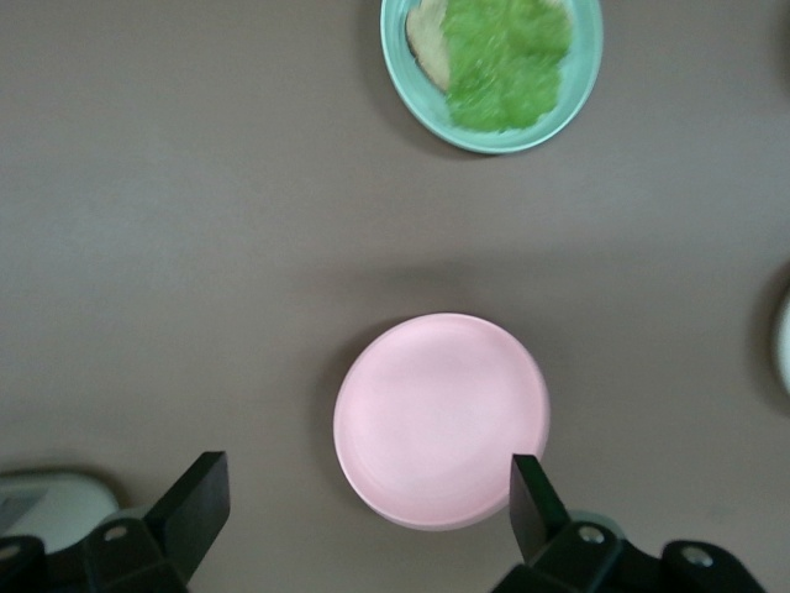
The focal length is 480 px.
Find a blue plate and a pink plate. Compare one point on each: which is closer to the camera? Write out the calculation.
Blue plate: at (424, 99), depth: about 41.5 cm
Pink plate: at (442, 398), depth: about 45.8 cm
Depths: 41.5 < 45.8
Closer to the camera: blue plate
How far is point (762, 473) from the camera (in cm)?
54.6
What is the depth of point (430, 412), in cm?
45.7
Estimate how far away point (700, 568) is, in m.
0.092
